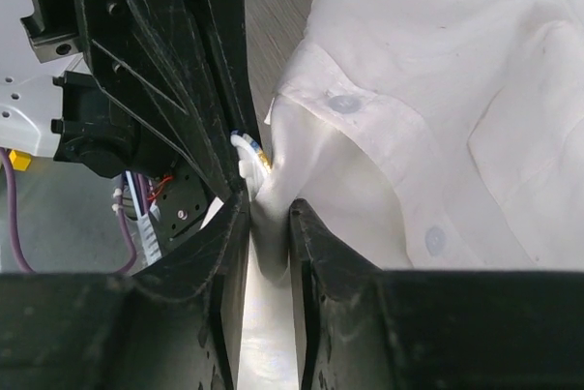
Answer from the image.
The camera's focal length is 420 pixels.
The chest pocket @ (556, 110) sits 217 mm from the gripper's fingertips.
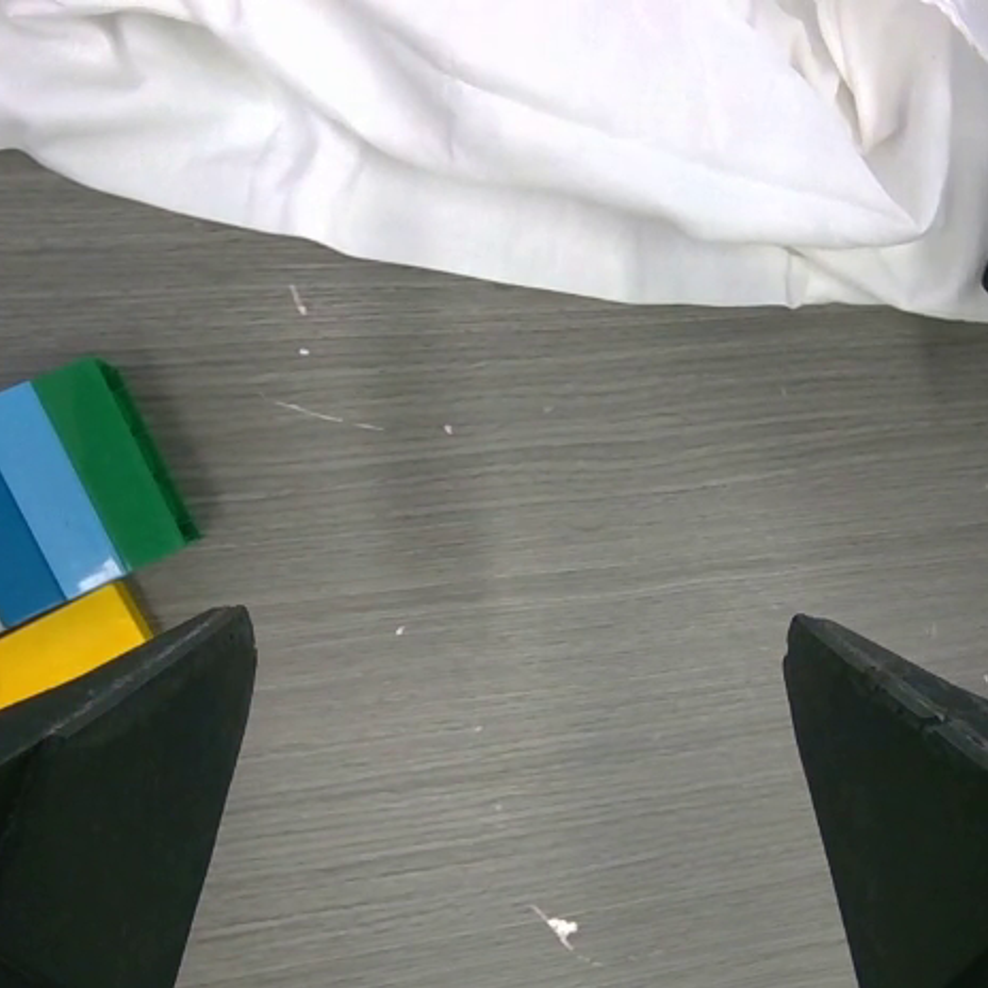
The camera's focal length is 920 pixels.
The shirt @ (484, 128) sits 181 mm from the gripper's fingertips.
